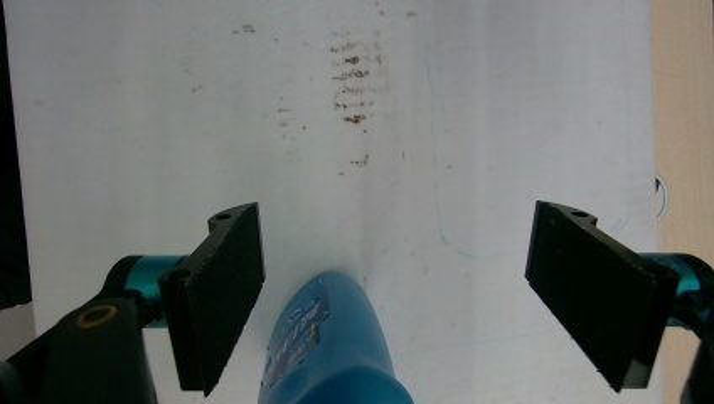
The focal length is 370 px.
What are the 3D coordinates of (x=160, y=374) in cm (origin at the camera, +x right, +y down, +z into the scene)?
(-14.6, 12.9, 27.0)

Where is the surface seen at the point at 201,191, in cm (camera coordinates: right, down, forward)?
(-11.5, -0.8, 27.0)

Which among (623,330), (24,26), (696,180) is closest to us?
(623,330)

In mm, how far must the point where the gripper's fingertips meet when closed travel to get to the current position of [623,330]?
63

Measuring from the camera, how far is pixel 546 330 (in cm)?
31.0

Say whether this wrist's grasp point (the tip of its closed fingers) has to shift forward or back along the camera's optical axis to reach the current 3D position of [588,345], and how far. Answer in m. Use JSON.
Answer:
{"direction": "back", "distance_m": 0.033}

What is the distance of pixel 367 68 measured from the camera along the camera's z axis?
0.284 m

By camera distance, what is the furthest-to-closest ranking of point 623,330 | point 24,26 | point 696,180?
point 696,180, point 24,26, point 623,330

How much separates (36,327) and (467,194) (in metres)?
0.333

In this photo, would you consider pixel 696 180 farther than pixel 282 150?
Yes

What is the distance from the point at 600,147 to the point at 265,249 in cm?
29.2

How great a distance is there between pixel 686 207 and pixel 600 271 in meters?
0.380

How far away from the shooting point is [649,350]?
0.067 m

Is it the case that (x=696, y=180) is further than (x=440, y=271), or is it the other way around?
(x=696, y=180)

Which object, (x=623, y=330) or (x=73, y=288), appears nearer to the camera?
(x=623, y=330)

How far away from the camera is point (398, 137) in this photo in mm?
288

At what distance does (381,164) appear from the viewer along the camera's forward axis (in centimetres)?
28.7

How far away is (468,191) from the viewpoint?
0.297m

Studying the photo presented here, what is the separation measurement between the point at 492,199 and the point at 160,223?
0.257m

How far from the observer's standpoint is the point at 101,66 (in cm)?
25.9

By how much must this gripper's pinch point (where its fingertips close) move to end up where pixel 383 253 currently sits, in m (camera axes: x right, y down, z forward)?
(0.012, 0.034, 0.177)

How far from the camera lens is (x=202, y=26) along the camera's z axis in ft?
0.877

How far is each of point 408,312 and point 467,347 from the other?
60mm

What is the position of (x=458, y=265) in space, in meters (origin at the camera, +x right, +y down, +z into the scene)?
(0.083, 0.052, 0.298)

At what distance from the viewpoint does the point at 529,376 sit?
12.21 inches

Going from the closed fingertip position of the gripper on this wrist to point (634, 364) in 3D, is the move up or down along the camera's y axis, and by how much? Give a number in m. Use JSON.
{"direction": "down", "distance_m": 0.024}

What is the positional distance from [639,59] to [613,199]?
0.406ft
